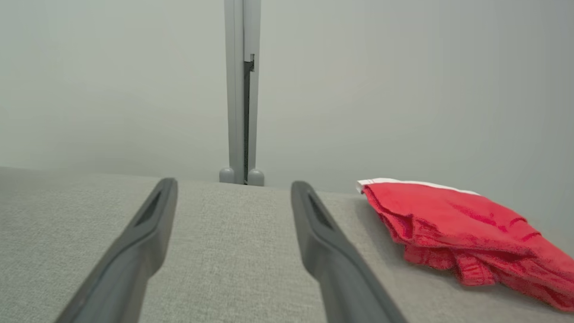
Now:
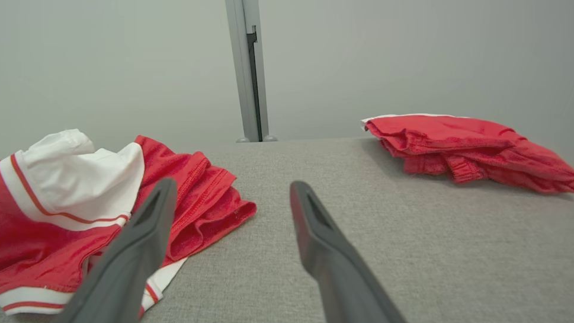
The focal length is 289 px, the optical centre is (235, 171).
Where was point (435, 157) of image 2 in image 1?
[442, 251]
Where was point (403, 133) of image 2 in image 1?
[409, 218]
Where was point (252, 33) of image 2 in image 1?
[250, 61]
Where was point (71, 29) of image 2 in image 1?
[55, 29]
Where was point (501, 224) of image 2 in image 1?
out of view
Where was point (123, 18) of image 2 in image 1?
[113, 25]
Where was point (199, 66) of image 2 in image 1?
[189, 87]
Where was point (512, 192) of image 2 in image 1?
[526, 304]
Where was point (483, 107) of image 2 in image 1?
[479, 169]
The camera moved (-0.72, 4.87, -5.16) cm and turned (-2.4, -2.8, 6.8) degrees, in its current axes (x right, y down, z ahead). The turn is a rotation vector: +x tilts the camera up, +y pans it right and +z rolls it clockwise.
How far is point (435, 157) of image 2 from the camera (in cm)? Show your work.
In image 1: (442, 251)
Lens distortion: small
Corrected for the turn = (442, 251) rotated by (2.4, 2.8, -6.8) degrees = (470, 214)
Disparity in y = 214 − 157 = 57 px
Pixels from centre = 214 − 171 = 43 px
Depth = (focal length × move down − pixels from centre × move ahead) ÷ disparity = (289 × 4.87 − 43 × (-5.16)) ÷ 57 = (1407.43 − (-221.88)) ÷ 57 = 1629.31 ÷ 57 = 28.6 cm
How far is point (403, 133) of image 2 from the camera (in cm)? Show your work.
In image 1: (409, 218)
Lens distortion: small
Corrected for the turn = (409, 218) rotated by (2.4, 2.8, -6.8) degrees = (432, 185)
Disparity in y = 185 − 133 = 52 px
Pixels from centre = 185 − 171 = 14 px
Depth = (focal length × move down − pixels from centre × move ahead) ÷ disparity = (289 × 4.87 − 14 × (-5.16)) ÷ 52 = (1407.43 − (-72.24)) ÷ 52 = 1479.67 ÷ 52 = 28.5 cm
